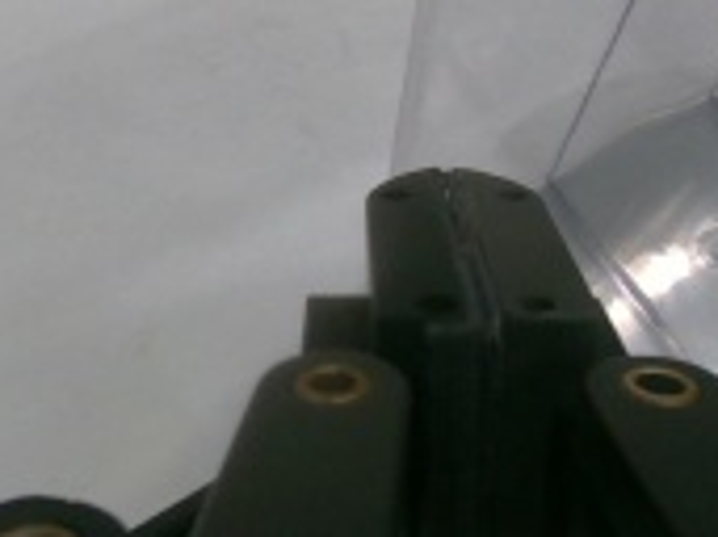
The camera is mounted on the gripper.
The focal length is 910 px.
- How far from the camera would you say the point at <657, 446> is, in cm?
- 7.1 cm
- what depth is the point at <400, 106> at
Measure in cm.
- 17.9 cm
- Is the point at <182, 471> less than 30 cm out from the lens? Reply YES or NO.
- YES
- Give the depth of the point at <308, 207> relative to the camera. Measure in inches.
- 6.6 in
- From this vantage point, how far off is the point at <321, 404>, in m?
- 0.078 m
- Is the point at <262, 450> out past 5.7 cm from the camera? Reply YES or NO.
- YES
